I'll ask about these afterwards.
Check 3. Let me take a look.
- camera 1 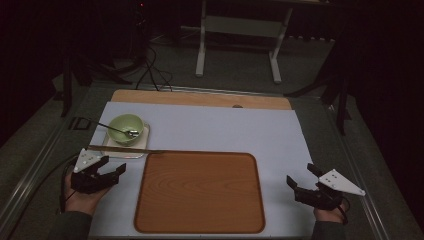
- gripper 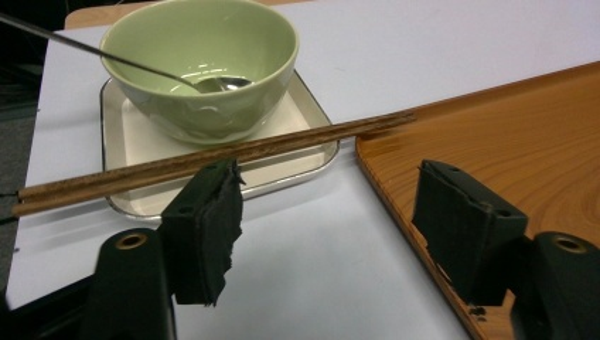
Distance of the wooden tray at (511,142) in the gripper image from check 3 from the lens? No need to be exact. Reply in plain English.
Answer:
The depth is 24 centimeters.
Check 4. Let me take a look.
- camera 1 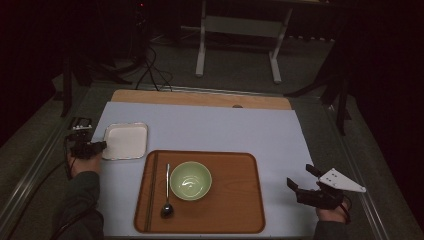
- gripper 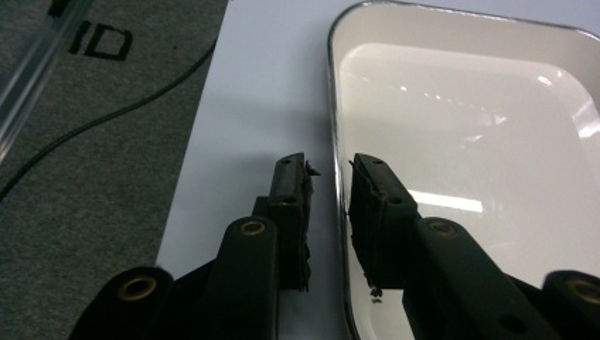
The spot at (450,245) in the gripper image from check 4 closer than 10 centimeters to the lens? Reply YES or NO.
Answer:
YES
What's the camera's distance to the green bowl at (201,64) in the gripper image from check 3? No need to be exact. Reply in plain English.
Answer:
Maybe 25 centimeters.
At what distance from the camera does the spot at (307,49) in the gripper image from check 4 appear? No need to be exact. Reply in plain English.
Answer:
14 centimeters or so.
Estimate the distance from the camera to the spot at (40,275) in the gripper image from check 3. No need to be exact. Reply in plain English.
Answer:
Approximately 16 centimeters.
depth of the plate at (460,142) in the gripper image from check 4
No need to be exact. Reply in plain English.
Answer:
About 13 centimeters from the camera.
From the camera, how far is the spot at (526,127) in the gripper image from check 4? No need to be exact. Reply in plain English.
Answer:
About 14 centimeters.
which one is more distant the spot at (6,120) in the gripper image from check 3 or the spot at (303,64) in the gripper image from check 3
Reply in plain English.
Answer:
The spot at (6,120) in the gripper image from check 3 sits farther back.
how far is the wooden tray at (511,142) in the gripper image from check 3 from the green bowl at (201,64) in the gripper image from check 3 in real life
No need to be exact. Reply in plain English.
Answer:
Somewhere around 26 centimeters.
